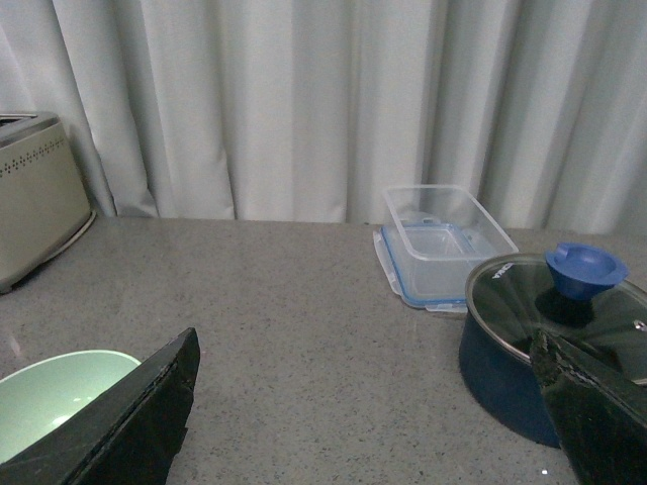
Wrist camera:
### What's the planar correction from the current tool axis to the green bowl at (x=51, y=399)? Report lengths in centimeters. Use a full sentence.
The alignment correction needed for the green bowl at (x=51, y=399) in the tool frame is 23.9 centimeters left and 21.0 centimeters down.

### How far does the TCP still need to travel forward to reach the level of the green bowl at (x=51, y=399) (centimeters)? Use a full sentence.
Depth-wise, along the approach, the green bowl at (x=51, y=399) lies in front of the fingers by 15.1 centimeters.

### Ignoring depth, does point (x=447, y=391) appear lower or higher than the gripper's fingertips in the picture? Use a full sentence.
Point (x=447, y=391) is lower in the picture.

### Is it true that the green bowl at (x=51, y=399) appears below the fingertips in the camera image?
Yes.

